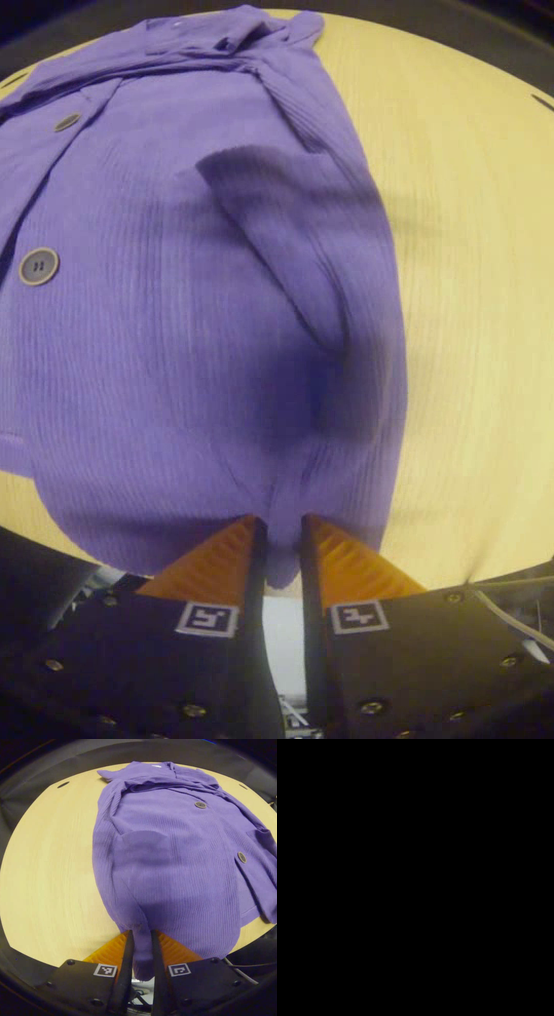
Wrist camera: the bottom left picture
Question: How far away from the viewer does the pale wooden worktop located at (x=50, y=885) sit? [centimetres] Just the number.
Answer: 15.6

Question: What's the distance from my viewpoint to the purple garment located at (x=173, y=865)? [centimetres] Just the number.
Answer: 14.9

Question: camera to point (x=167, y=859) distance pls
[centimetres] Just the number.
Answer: 15.0

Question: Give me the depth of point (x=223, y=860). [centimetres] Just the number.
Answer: 14.5

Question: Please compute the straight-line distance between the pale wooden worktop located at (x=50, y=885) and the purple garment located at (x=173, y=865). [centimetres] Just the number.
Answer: 18.2

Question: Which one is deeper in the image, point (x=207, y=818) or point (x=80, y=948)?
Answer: point (x=207, y=818)

